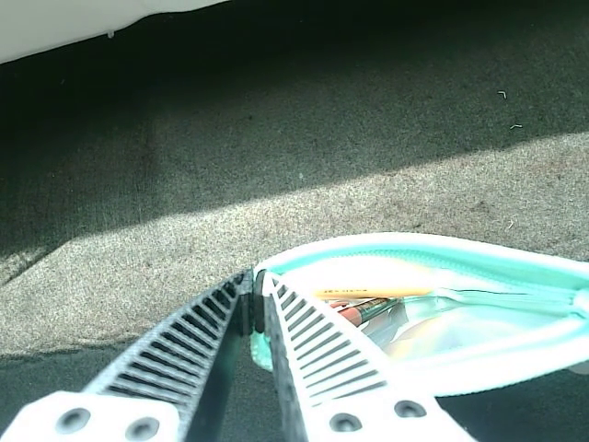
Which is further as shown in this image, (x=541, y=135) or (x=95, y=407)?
(x=541, y=135)

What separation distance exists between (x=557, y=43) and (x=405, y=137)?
0.111 meters

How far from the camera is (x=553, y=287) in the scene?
0.162 m

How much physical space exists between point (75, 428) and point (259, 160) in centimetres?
23.0

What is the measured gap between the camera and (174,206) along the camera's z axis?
294 millimetres

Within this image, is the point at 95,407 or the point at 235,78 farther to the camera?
the point at 235,78

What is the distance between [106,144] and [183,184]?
0.064m

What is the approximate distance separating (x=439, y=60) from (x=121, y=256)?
253mm

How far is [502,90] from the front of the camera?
0.891 ft

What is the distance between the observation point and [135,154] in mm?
298

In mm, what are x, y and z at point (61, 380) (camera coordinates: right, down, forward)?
(-160, 119, 301)

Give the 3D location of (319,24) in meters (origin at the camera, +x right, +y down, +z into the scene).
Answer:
(0.023, -0.127, 0.281)

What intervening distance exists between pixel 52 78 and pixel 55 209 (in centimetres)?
9.4

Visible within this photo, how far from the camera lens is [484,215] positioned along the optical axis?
0.897 feet

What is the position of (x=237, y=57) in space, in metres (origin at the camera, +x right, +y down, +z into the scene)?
(-0.032, -0.108, 0.288)

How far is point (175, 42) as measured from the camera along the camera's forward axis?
0.957 feet

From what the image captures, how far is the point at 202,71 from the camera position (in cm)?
29.2

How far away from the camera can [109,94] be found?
300 millimetres

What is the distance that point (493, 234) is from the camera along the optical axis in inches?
10.72

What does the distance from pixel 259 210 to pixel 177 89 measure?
10.2 cm
